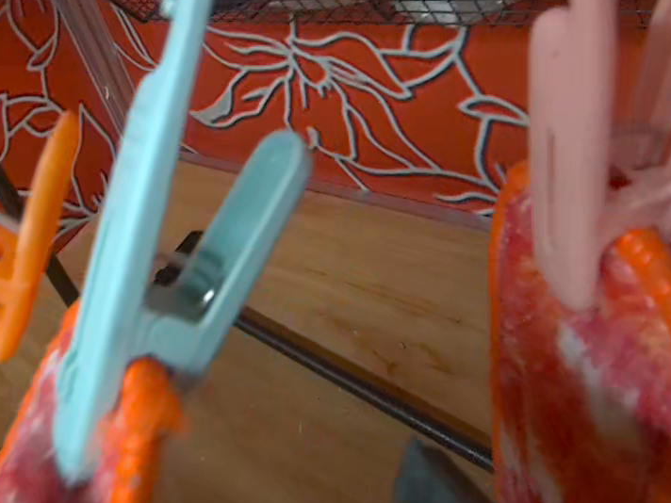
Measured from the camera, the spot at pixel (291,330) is 60.2cm away.
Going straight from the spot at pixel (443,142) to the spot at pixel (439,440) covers 25.6cm.
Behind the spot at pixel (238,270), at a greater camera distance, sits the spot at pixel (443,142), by 54.2cm.
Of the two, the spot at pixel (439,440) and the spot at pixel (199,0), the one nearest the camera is the spot at pixel (199,0).
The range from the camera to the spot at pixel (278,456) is 52.7cm.
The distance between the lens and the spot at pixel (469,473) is 49.6cm.
